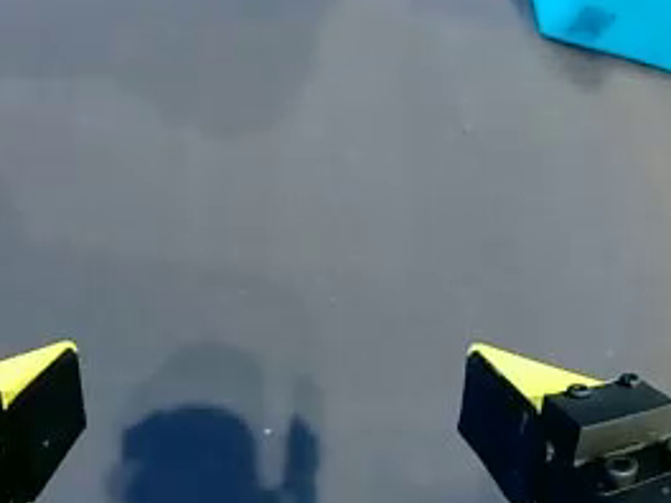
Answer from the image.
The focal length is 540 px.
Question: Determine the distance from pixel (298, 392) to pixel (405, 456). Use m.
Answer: 0.090m

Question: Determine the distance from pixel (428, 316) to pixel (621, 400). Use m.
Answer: 0.315m

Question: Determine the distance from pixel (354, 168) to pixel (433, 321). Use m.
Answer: 0.129m

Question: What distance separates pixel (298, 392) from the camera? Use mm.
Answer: 357mm

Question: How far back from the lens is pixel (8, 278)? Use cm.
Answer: 33.1cm

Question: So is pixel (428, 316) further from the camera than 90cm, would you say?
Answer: no

